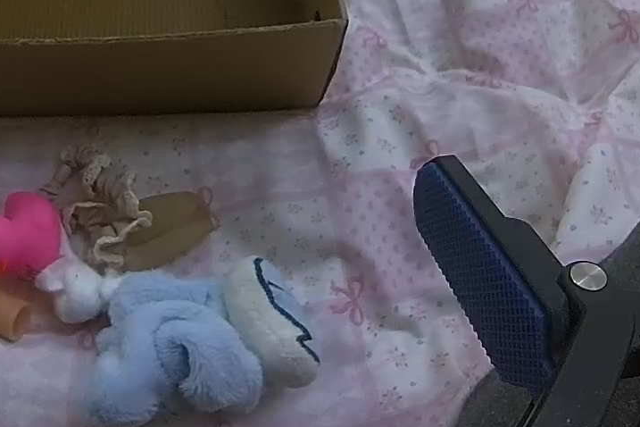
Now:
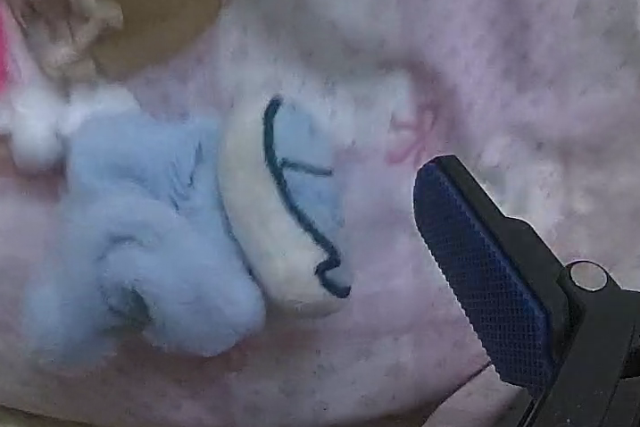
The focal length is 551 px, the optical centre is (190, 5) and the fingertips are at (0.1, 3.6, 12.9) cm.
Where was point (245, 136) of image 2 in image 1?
[243, 271]
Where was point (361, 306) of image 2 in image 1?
[326, 414]
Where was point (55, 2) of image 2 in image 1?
[98, 213]
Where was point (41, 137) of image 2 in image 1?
[89, 292]
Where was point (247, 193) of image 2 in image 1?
[248, 299]
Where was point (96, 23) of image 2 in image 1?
[134, 223]
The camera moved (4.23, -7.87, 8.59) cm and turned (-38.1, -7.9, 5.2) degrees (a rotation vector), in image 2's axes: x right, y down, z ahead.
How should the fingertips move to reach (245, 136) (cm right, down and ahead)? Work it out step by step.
Same point in image 1: (243, 271)
Lens distortion: too large to triangulate
Estimated depth ≈ 14.1 cm
Right of the camera = (x - centre x) · depth / focal length = (245 - 190) · 14.1 / 551 = 1.4 cm
Down from the camera = (y - centre y) · depth / focal length = (136 - 5) · 14.1 / 551 = 3.4 cm
Offset = (right, down, depth) - fingertips = (1.4, 3.4, 14.1) - (0.1, 3.6, 12.9) = (1.3, -0.2, 1.2) cm
Would the fingertips close on that exact spot? maybe
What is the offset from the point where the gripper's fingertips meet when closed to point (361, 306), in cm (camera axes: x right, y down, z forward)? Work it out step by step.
Same point in image 1: (326, 414)
Lens distortion: too large to triangulate
Estimated depth ≈ 15.7 cm
Right of the camera ≈ 5.7 cm
Down from the camera ≈ 10.0 cm
Offset = (right, down, depth) - fingertips = (5.7, 10.0, 15.7) - (0.1, 3.6, 12.9) = (5.6, 6.4, 2.8) cm
Would the fingertips close on that exact spot? no
